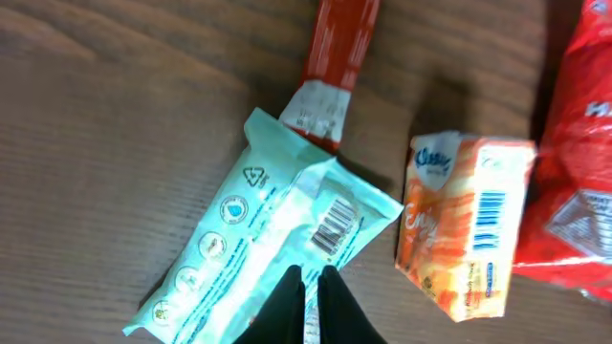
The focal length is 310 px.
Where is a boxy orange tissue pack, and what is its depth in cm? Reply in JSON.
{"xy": [467, 222], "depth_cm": 12.1}
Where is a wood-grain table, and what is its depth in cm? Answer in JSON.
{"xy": [116, 124], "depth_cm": 15.1}
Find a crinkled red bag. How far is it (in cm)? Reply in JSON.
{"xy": [579, 163], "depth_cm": 13.9}
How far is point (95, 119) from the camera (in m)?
0.15
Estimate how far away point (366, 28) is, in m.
0.14
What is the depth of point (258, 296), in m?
0.15
